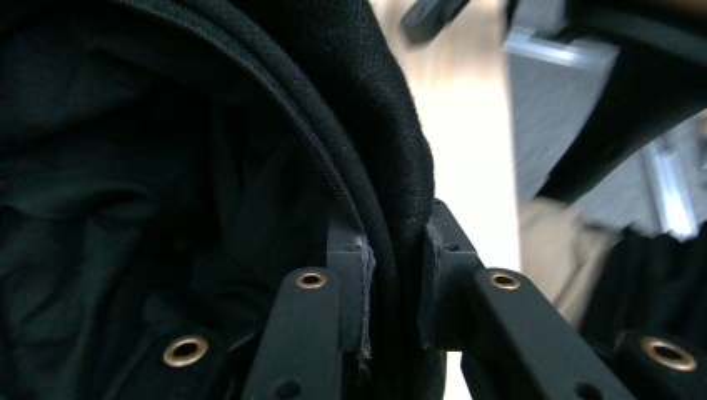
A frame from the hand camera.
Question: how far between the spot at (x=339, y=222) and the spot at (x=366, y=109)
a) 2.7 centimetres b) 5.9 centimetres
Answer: a

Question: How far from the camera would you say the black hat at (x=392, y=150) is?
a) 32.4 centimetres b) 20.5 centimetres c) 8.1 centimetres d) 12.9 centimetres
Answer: c

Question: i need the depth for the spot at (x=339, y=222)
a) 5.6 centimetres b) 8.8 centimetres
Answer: b

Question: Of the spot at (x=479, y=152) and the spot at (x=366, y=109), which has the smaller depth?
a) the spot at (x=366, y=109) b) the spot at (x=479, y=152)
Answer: a

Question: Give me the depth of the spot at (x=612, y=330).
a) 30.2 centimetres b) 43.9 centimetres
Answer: a

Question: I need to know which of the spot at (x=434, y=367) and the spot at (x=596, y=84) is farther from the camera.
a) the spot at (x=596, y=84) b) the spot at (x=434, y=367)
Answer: a

